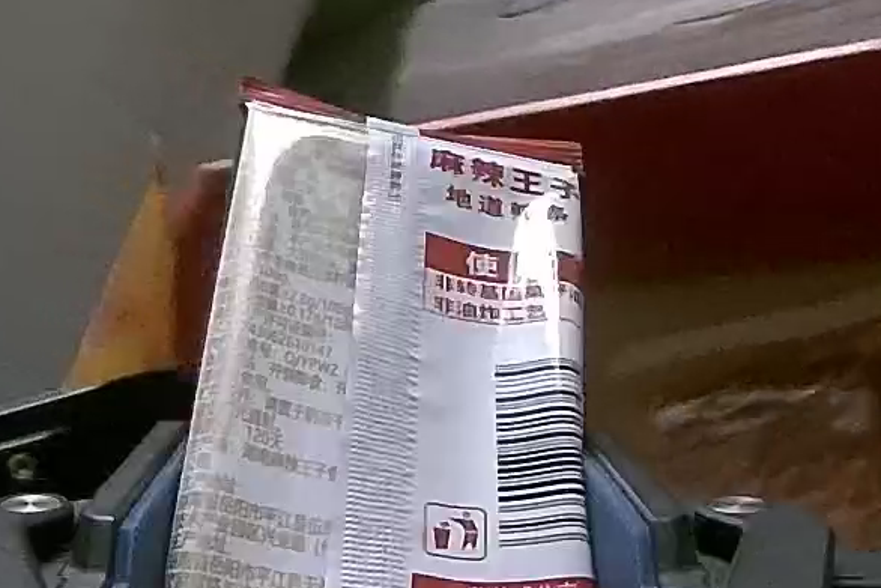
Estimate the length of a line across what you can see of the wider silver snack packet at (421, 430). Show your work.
True span ~ 4.5 cm
Endpoints: (192, 426), (585, 434)
Span in pixels = sqrt((585 - 192)**2 + (434 - 426)**2) = 393 px
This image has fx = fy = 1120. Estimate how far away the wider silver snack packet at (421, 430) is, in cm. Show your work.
Depth = focal length * true span / span in pixels = 1120 * 4.5 / 393 = 12.8 cm
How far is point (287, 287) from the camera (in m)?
0.131
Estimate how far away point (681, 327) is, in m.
0.305
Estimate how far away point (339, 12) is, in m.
0.968
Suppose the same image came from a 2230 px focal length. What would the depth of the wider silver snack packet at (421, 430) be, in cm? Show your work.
Depth = focal length * true span / span in pixels = 2230 * 4.5 / 393 = 25.5 cm
